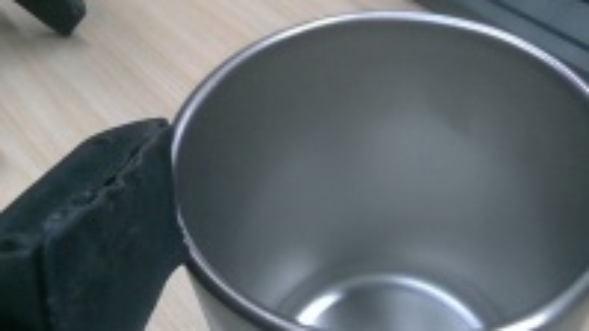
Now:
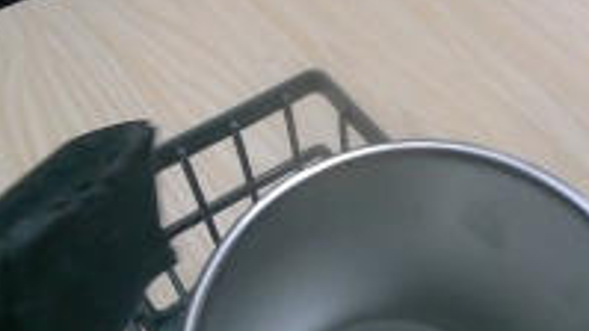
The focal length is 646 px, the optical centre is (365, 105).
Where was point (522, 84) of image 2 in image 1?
out of view
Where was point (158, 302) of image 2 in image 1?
out of view
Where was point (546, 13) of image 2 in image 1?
out of view
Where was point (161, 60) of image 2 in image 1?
out of view
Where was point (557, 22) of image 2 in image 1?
out of view
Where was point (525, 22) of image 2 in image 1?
out of view
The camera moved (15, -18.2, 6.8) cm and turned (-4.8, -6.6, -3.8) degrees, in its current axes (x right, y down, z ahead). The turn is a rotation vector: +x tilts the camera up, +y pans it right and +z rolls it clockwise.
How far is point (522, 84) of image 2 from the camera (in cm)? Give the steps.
In image 1: out of view, so can't triangulate
Estimated depth ≈ 36.2 cm
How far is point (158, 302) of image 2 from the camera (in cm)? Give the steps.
In image 1: out of view, so can't triangulate
Estimated depth ≈ 27.7 cm
